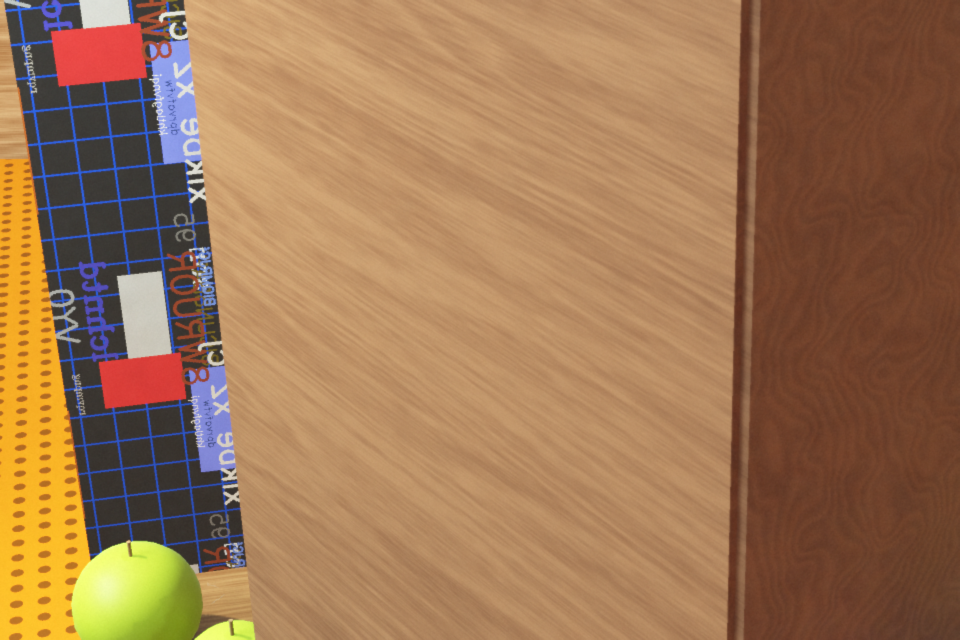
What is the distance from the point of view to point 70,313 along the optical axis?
153.1 centimetres

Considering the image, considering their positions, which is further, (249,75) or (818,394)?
(249,75)

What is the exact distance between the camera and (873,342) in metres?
0.736

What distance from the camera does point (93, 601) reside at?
1237 mm

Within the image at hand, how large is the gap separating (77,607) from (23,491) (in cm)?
155.1

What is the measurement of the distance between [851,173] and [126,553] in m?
0.677

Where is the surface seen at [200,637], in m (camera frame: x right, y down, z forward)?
(-0.160, 0.182, 1.207)

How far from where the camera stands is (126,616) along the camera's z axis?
123.0cm

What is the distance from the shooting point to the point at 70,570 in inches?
102.15

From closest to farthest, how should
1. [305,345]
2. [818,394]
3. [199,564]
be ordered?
[818,394], [305,345], [199,564]

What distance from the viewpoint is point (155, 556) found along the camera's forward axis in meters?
1.253

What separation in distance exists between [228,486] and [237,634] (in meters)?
0.431

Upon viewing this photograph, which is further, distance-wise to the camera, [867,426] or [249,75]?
[249,75]

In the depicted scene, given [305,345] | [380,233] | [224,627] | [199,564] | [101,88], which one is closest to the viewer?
[380,233]

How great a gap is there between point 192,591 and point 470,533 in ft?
1.312

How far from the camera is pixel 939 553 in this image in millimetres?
809

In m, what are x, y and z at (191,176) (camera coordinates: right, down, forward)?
(-0.205, -0.102, 1.498)

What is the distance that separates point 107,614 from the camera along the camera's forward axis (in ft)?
4.043

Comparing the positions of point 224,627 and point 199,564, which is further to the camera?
point 199,564

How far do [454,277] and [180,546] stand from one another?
0.853 m

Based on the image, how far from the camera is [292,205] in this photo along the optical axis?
0.943 m

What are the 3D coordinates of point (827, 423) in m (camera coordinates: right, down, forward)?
(0.122, 0.036, 0.738)

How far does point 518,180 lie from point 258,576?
0.404 m
